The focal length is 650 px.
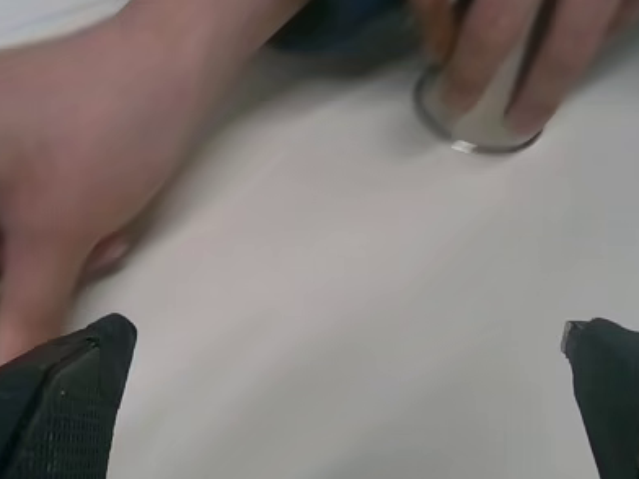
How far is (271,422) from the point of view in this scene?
0.196m

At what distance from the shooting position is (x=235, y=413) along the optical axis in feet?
0.647

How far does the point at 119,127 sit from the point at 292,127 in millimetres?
99

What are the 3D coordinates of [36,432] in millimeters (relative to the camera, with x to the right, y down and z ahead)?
(-30, 20, 65)

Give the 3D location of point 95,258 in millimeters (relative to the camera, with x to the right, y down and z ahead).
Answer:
(-77, 7, 219)

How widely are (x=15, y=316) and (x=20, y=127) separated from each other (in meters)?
0.055

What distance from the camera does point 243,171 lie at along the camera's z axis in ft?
0.857

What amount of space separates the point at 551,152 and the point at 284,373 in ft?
0.519

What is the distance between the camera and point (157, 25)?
20.5 cm

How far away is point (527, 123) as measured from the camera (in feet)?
0.863

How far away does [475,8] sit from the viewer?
0.234 meters

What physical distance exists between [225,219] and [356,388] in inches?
3.33

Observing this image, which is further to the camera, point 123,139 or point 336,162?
point 336,162

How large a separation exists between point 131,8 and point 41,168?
0.062m

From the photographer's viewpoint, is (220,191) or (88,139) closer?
(88,139)

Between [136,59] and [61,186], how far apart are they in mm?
46

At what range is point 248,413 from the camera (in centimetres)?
19.8

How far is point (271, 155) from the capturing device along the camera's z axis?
0.880 ft

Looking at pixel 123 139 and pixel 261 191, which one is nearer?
pixel 123 139

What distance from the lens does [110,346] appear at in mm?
91

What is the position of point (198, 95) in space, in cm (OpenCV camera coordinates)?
(-4.0, -4.7, 21.1)
